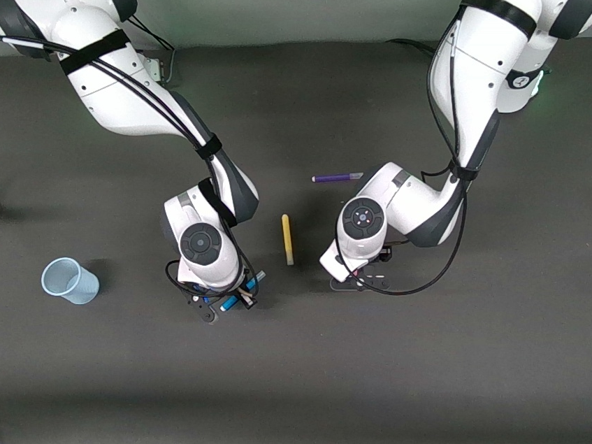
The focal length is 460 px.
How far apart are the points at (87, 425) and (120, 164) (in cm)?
65.3
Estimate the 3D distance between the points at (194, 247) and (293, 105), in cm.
66.7
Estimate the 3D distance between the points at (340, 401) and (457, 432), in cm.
25.1
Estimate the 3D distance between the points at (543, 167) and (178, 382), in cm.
103.5
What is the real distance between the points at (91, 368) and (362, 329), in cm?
62.1
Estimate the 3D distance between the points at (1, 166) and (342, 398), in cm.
108.4
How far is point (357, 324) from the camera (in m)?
1.048
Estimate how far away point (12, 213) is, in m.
1.191
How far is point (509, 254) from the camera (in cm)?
108.6
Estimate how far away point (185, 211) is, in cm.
78.0
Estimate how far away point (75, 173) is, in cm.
121.6
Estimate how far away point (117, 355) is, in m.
1.037
